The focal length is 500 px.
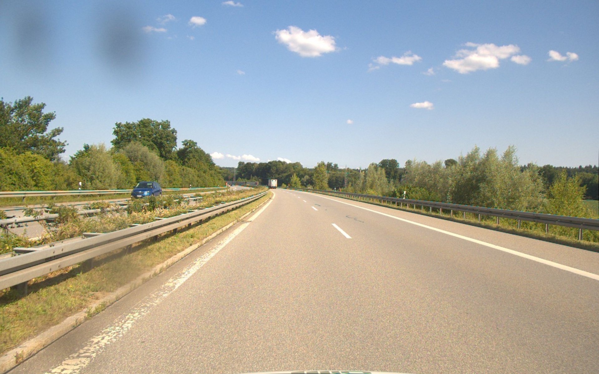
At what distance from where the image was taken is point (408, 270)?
9346mm

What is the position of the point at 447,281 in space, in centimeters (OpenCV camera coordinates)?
(238, 154, 837)

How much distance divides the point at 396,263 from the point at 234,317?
506 cm

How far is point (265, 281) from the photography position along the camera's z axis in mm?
8113

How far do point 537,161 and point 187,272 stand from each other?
3137 cm

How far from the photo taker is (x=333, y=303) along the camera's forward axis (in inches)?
263

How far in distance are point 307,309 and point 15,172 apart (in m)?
38.2

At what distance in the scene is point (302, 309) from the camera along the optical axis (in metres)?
6.40

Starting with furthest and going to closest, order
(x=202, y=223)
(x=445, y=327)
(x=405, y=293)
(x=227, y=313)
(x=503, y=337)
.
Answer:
(x=202, y=223), (x=405, y=293), (x=227, y=313), (x=445, y=327), (x=503, y=337)

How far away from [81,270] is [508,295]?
637cm

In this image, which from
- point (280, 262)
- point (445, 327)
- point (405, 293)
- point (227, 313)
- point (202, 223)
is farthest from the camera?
point (202, 223)

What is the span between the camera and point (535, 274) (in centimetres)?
898

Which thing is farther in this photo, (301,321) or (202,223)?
(202,223)

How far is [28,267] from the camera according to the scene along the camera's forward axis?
5501mm

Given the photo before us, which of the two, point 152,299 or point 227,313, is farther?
point 152,299

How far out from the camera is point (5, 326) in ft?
15.7

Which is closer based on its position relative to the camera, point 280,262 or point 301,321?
point 301,321

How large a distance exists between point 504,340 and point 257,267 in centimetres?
533

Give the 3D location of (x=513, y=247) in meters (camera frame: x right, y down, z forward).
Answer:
(5.41, 1.57, 13.03)

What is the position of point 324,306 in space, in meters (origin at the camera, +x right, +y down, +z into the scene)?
(0.26, 1.50, 6.48)

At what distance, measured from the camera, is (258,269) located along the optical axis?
930cm

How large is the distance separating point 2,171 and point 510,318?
1584 inches

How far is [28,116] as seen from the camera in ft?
203
